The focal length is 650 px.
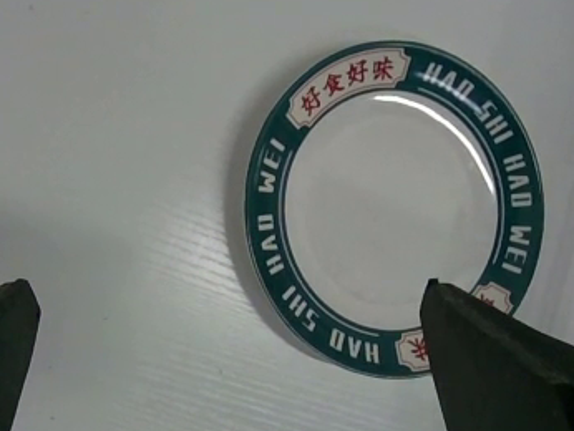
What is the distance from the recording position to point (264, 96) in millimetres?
341

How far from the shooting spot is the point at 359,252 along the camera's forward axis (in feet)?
1.166

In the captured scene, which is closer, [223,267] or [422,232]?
[223,267]

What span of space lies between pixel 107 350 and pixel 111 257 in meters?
0.045

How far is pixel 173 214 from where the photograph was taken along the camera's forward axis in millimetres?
324

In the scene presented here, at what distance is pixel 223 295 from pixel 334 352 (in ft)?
0.212

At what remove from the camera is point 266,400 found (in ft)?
1.108

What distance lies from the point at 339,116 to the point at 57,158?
0.148 meters

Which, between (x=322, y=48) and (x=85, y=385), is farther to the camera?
(x=322, y=48)

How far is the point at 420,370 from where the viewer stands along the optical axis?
35.4 cm

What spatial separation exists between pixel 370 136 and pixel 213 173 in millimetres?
90

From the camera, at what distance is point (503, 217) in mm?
382

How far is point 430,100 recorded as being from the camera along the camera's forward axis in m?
0.367

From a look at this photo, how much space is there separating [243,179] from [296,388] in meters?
0.113

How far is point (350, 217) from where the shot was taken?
354mm

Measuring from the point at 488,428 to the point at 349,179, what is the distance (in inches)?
9.87

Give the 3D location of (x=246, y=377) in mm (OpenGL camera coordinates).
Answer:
(-21, -83, -335)

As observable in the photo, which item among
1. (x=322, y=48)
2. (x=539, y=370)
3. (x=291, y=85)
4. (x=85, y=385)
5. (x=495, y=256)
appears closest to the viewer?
(x=539, y=370)

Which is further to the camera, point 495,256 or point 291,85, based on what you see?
point 495,256

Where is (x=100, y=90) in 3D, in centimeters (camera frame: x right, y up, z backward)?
(-9.1, 6.1, -31.4)

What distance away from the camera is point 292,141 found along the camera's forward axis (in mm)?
338

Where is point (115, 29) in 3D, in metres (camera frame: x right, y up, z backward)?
(-0.085, 0.092, -0.316)

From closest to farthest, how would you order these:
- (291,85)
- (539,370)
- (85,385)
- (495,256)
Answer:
1. (539,370)
2. (85,385)
3. (291,85)
4. (495,256)
